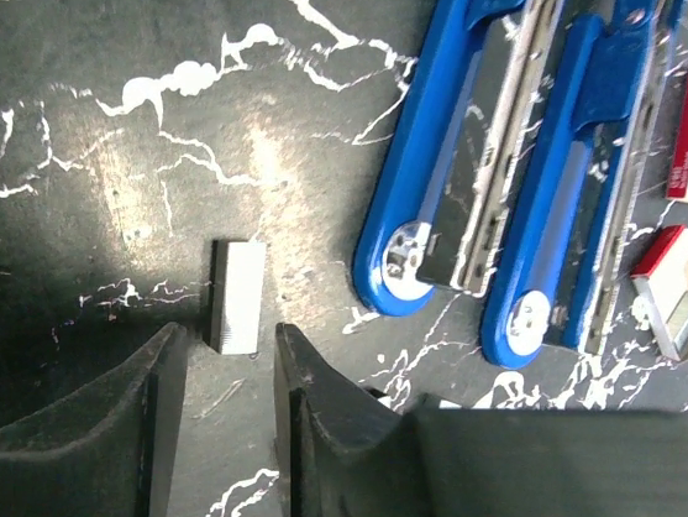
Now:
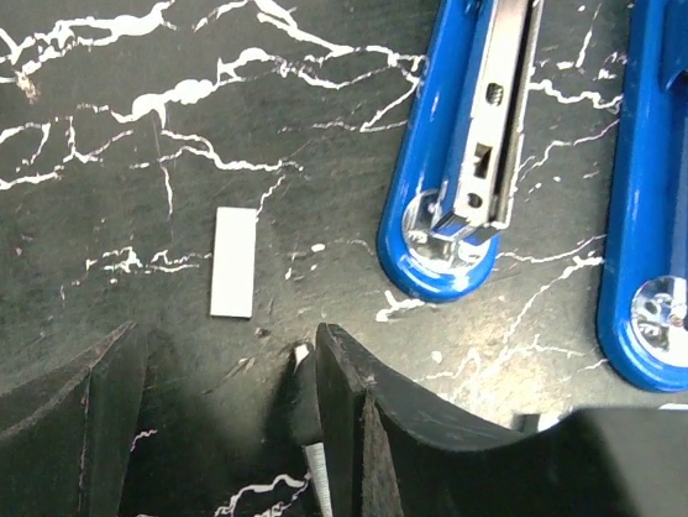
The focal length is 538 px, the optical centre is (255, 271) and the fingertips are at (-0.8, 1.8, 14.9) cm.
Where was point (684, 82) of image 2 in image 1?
[587, 124]
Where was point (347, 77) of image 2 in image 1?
[349, 77]
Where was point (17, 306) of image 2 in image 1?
[2, 355]
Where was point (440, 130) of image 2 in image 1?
[423, 159]
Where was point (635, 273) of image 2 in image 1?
[519, 287]
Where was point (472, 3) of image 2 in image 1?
[476, 22]
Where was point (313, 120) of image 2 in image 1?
[313, 128]
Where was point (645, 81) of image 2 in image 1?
[563, 118]
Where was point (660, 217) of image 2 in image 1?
[545, 238]
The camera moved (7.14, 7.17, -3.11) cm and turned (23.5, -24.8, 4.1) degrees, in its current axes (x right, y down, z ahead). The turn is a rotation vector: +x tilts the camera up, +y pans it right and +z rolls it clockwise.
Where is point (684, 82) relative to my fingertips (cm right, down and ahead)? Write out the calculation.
In image 1: (587, 124)
Lens distortion: small
Corrected for the turn = (587, 124) rotated by (-23.5, 24.8, -4.1) degrees = (1019, 291)
Parallax in x = 1019 - 684 = 335 px
Pixels from centre = 1019 - 255 = 764 px
Depth = (focal length * move right - pixels from centre * move ahead) / parallax = (538 * 7.14 - 764 * (-3.11)) / 335 = (3841.32 - (-2376.04)) / 335 = 6217.36 / 335 = 18.6 cm
Right of the camera ~ 15.1 cm
Down from the camera ~ -6.6 cm
Offset = (right, down, depth) - fingertips = (15.1, -6.6, 18.6) - (-0.8, 1.8, 14.9) = (15.9, -8.4, 3.7) cm
Between the fingers? no
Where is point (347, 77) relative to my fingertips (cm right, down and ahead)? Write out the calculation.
In image 1: (349, 77)
Lens distortion: small
Corrected for the turn = (349, 77) rotated by (-23.5, 24.8, -4.1) degrees = (604, 279)
Parallax in x = 604 - 347 = 257 px
Pixels from centre = 604 - 255 = 349 px
Depth = (focal length * move right - pixels from centre * move ahead) / parallax = (538 * 7.14 - 349 * (-3.11)) / 257 = (3841.32 - (-1085.39)) / 257 = 4926.71 / 257 = 19.2 cm
Right of the camera = (x - centre x) * depth / focal length = (347 - 255) * 19.2 / 538 = 3.3 cm
Down from the camera = (y - centre y) * depth / focal length = (77 - 271) * 19.2 / 538 = -6.9 cm
Offset = (right, down, depth) - fingertips = (3.3, -6.9, 19.2) - (-0.8, 1.8, 14.9) = (4.1, -8.7, 4.3) cm
Between the fingers? no
